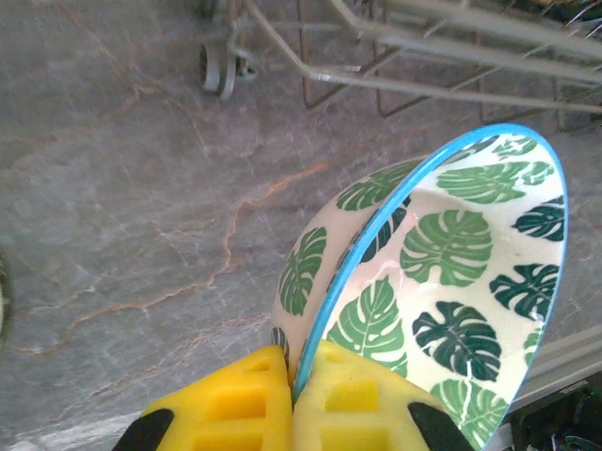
<question>the surface at x=121, y=386 or the surface at x=365, y=273 nearer to camera</question>
<answer>It's the surface at x=365, y=273.</answer>
<question>Find the distance between the surface at x=60, y=163 and the surface at x=550, y=430.</question>
<answer>That's roughly 19.1 in.</answer>
<question>Measure the straight-line distance from the surface at x=115, y=279 to the surface at x=121, y=386.</question>
<answer>My estimate is 2.4 in.</answer>
<question>checking depth order, the surface at x=246, y=98 or the surface at x=25, y=219 nearer the camera?</question>
<answer>The nearer one is the surface at x=25, y=219.</answer>
<question>what is distance of the surface at x=60, y=163 to the camera</question>
<answer>That's 8.1 in.</answer>
<question>What's the z-distance of the surface at x=115, y=279 from the camera?</question>
<answer>Close to 8.5 in.</answer>
<question>Distance, the surface at x=246, y=98 to the surface at x=25, y=219?</question>
<answer>approx 6.0 in</answer>
